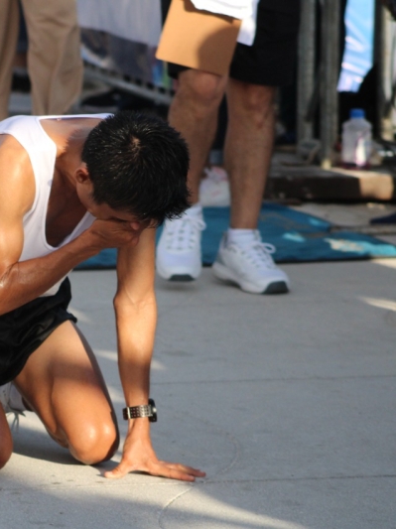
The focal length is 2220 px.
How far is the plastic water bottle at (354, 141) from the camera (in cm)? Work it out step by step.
Edge pixels: (360, 108), (356, 166)
Real span ≈ 26.8 cm
Apparent span = √((360 - 356)² + (166 - 108)²) = 58 px
Distance from the camera = focal length · real span / apparent span = 2220 · 26.8 / 58 = 1025.8 cm
